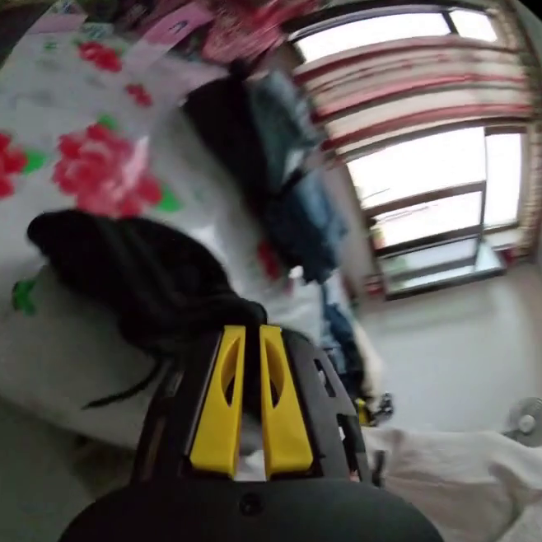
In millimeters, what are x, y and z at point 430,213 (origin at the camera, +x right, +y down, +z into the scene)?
(1912, -783, 2439)

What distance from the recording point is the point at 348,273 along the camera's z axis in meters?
3.063

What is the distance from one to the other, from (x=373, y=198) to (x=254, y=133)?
2313mm

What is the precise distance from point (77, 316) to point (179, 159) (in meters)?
0.450

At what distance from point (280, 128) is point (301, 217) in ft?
0.972

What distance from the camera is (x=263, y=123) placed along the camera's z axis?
621 mm

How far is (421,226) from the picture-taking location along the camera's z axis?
8.434 feet

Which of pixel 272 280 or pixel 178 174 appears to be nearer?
pixel 178 174

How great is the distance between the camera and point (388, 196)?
8.125ft

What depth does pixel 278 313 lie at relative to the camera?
0.798 m

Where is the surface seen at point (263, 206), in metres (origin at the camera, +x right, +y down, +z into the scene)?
(-0.027, -0.240, 0.853)

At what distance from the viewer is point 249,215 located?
2.658 ft

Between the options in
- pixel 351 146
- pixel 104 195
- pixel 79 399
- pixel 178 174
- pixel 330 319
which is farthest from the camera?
pixel 351 146

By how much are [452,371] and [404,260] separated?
1526mm

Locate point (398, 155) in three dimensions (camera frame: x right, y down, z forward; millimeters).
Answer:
(1339, -1292, 2158)

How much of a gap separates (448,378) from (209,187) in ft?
9.633

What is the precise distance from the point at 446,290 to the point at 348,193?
68.83 inches

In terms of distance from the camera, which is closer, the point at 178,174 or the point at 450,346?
the point at 178,174

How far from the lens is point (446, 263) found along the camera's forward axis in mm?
2542

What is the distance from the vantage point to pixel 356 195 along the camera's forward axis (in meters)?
2.455

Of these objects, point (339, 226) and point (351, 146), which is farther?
point (351, 146)

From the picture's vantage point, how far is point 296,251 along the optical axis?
0.883 m

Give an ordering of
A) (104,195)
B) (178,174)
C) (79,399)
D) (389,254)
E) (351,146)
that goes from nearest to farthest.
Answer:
(79,399)
(104,195)
(178,174)
(351,146)
(389,254)
